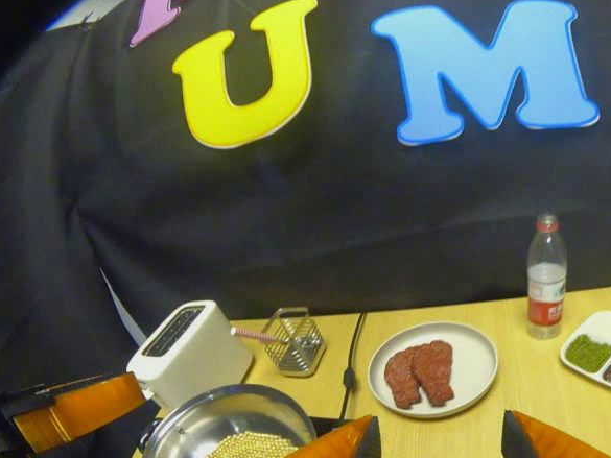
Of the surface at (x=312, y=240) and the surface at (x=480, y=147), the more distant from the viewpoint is the surface at (x=312, y=240).
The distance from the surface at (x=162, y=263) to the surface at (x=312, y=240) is thirty-eight centimetres.
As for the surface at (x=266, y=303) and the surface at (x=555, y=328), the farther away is the surface at (x=266, y=303).
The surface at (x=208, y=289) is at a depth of seventy-seven centimetres.
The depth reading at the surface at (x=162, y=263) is seventy-six centimetres.
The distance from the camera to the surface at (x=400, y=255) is sixty-one centimetres.
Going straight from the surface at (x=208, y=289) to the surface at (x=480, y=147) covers sixty-seven centimetres.
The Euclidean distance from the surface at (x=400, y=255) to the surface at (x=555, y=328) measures thirty-two centimetres.
